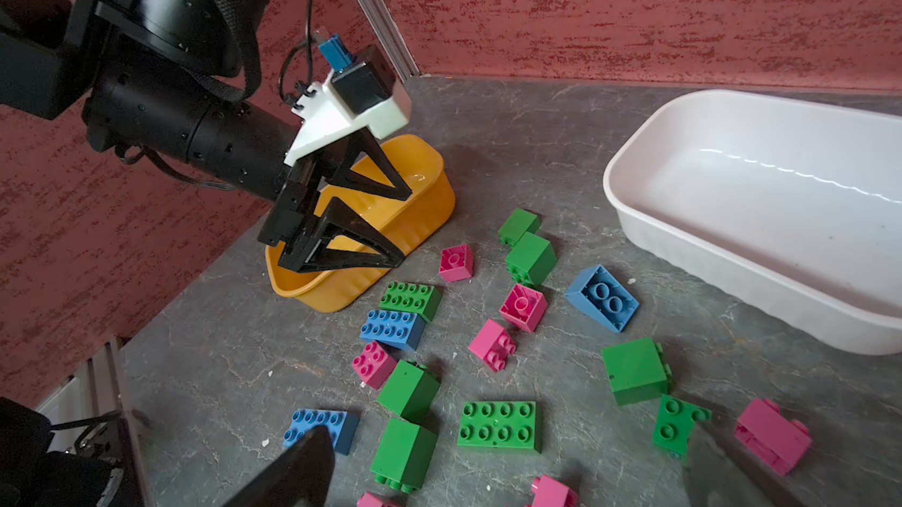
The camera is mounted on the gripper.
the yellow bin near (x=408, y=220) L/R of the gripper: left
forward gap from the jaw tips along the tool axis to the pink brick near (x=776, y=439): 0.08 m
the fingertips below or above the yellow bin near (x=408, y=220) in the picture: below
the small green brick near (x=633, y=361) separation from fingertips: 0.20 m
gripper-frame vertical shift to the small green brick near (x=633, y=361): down by 0.10 m
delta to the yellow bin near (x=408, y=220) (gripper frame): left by 0.11 m, down by 0.09 m, forward by 0.34 m
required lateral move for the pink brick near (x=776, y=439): right
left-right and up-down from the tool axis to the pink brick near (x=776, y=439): right by 0.16 m, down by 0.10 m
